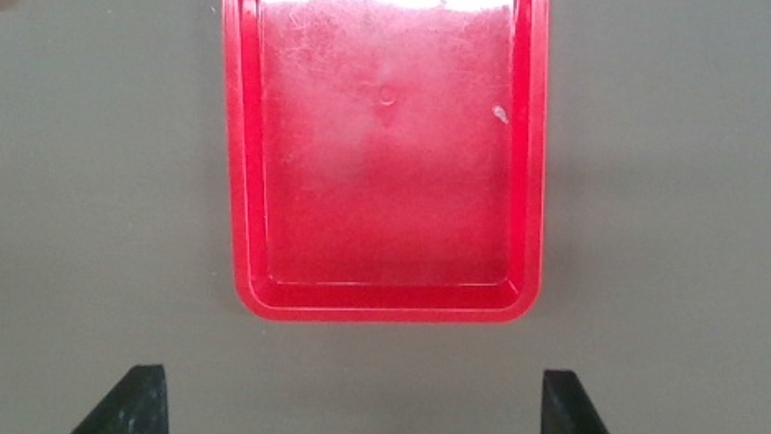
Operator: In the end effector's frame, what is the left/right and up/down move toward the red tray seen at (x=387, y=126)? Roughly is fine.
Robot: 0.00m to the right and 0.04m up
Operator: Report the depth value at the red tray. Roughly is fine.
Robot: About 0.56m
